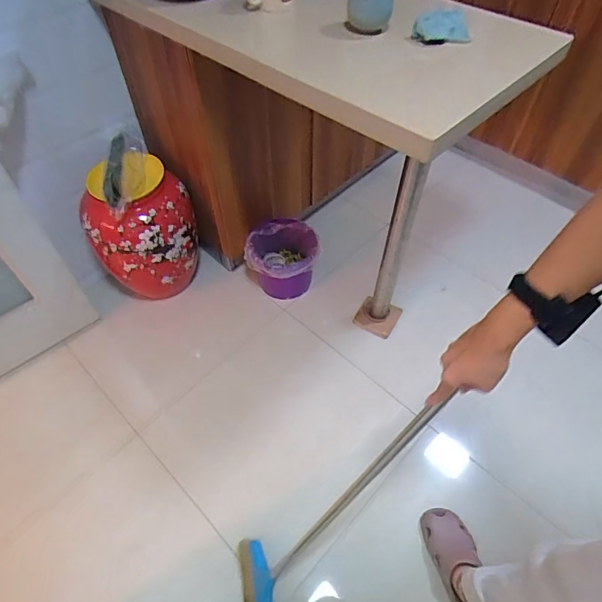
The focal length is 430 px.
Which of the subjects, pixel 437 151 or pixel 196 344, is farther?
pixel 196 344

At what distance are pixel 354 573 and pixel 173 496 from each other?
0.483 meters

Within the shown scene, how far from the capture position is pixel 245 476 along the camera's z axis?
46.50 inches

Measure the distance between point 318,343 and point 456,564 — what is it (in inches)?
29.03

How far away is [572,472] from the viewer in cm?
127.8

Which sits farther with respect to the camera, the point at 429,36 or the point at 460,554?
the point at 460,554

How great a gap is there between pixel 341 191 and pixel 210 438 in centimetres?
119.0

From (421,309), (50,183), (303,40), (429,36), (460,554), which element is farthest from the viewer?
(421,309)

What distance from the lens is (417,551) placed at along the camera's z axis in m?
1.043

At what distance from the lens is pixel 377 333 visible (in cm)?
140.9

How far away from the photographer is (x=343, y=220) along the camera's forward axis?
1857 millimetres

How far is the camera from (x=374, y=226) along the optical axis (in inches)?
74.81

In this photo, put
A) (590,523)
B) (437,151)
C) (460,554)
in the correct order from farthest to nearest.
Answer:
(590,523), (460,554), (437,151)

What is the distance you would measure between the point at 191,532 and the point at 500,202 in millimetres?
1690

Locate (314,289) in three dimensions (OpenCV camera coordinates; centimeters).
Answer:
(4.8, -4.0, 154.6)

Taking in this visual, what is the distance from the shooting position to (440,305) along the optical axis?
62.41 inches

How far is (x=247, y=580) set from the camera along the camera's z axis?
961 mm

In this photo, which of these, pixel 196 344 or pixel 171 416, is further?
pixel 196 344

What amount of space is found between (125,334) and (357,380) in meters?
0.778

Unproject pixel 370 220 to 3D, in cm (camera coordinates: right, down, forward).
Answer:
(31.1, -35.7, 189.4)

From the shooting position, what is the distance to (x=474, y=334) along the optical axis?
0.524 m

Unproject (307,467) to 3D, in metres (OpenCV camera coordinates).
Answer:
(0.019, 0.481, 1.224)

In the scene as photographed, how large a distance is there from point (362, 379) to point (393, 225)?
550 millimetres
